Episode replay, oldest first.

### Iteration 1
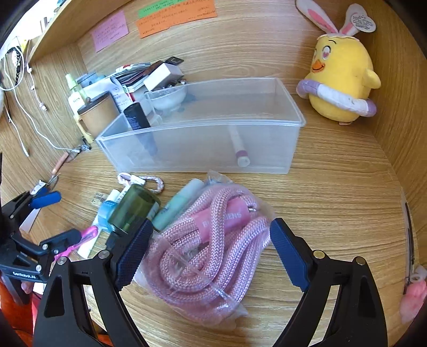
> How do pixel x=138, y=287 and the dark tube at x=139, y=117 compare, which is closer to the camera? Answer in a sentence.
That would be pixel x=138, y=287.
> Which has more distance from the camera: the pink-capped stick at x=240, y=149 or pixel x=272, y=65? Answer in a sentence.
My answer is pixel x=272, y=65.

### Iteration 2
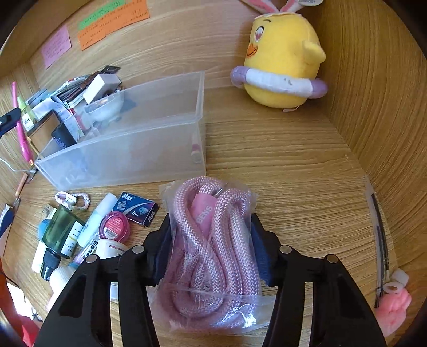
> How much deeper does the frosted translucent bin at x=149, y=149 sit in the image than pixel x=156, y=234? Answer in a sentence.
It's 2 in farther away.
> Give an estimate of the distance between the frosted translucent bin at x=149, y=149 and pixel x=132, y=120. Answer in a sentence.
It comes to 7 in.
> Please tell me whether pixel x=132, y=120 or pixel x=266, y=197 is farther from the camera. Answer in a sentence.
That's pixel x=132, y=120.

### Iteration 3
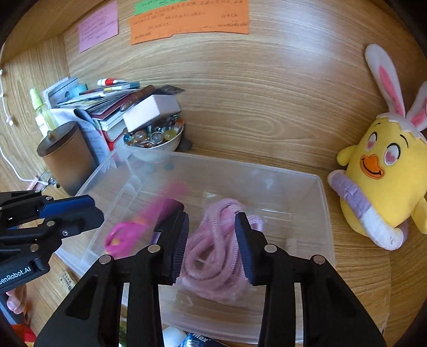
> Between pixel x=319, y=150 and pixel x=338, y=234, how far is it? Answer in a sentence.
My estimate is 6 in.

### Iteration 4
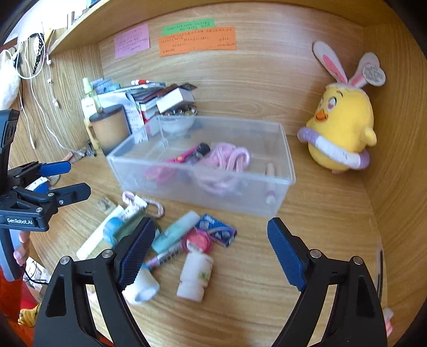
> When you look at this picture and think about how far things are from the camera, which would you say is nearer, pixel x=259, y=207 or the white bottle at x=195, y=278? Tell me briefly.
The white bottle at x=195, y=278, I think.
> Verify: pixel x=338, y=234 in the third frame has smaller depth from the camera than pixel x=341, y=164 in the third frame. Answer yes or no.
Yes.

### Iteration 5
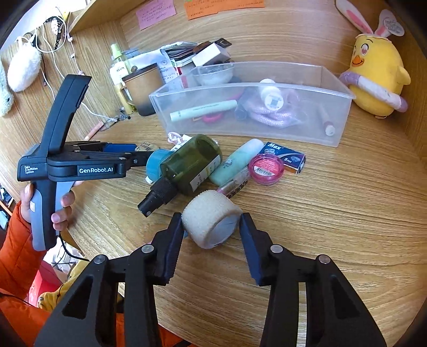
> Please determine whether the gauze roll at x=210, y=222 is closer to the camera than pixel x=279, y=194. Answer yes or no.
Yes.

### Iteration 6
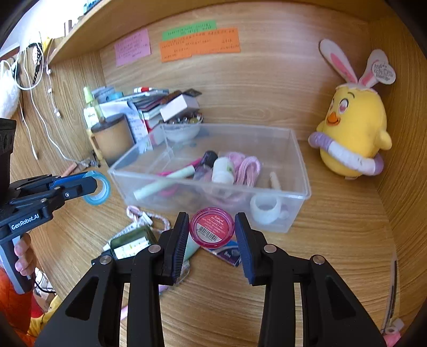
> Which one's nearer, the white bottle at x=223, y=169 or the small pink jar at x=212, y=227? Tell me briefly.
Looks like the small pink jar.
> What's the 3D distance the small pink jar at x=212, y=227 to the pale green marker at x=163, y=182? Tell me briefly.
Approximately 3 in.
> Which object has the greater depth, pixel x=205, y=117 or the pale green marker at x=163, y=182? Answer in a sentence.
Pixel x=205, y=117 is the more distant one.
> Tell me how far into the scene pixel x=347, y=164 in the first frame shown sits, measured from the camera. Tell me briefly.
Estimated at 7 in.
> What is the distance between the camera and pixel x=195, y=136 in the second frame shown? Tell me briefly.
5 in or so.
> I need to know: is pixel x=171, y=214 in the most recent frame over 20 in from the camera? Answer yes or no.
No.
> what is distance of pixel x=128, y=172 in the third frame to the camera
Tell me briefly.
About 9 in from the camera.
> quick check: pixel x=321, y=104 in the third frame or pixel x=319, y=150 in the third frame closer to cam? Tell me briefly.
Pixel x=321, y=104 in the third frame, I think.
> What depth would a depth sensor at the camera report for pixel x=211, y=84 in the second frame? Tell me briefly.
About 13 in from the camera.
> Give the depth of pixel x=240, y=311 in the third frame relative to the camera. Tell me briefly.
5 in.
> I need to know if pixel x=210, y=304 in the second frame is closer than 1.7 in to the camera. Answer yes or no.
No.
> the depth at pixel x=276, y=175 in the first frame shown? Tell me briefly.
Close to 7 in.
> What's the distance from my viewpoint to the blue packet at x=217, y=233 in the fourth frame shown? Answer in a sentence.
The blue packet at x=217, y=233 in the fourth frame shown sits about 8 in away.
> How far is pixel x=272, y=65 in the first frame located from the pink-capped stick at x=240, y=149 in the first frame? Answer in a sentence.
It's about 11 in.
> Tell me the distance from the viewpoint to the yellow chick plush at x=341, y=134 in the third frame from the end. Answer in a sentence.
It's about 8 in away.
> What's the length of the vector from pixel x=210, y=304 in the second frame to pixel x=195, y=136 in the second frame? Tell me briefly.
Straight line: 5 in.
